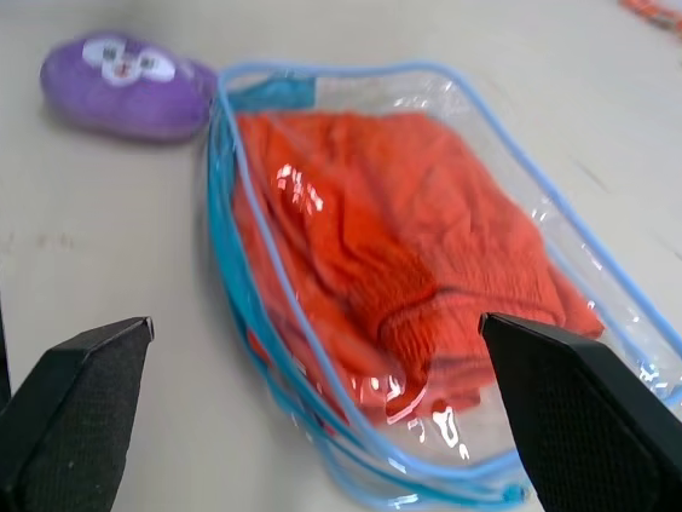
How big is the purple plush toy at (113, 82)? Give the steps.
Real size ≈ 9.1 cm
Endpoints: (43, 65), (210, 106)
Size in pixels = √((210 − 43)² + (106 − 65)²) = 172 px
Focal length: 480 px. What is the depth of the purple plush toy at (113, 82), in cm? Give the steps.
Distance from the camera = focal length × real size / size in pixels = 480 × 9.1 / 172 = 25.4 cm
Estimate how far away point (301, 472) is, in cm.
19.0
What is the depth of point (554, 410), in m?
0.076
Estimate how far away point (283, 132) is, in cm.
25.8
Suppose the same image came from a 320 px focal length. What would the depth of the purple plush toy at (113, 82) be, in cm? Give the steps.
Distance from the camera = focal length × real size / size in pixels = 320 × 9.1 / 172 = 16.9 cm
